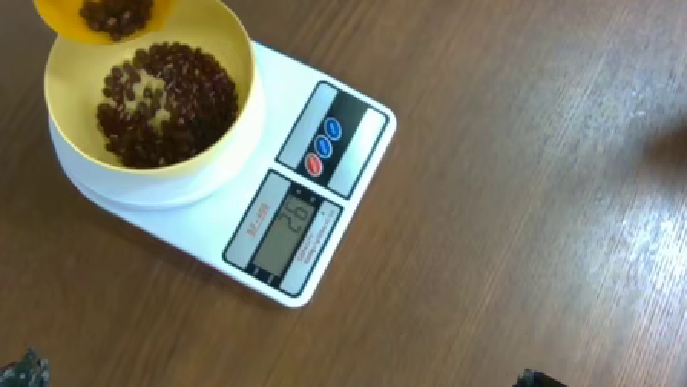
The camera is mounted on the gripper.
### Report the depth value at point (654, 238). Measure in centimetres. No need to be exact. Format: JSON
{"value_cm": 36}

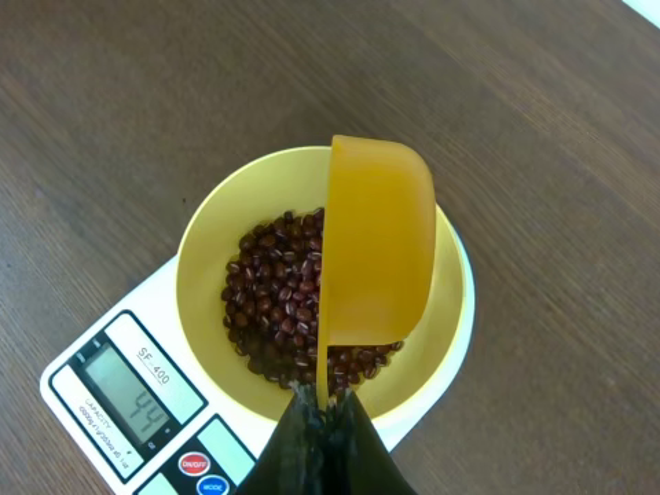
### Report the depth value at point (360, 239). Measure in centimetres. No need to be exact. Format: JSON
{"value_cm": 11}

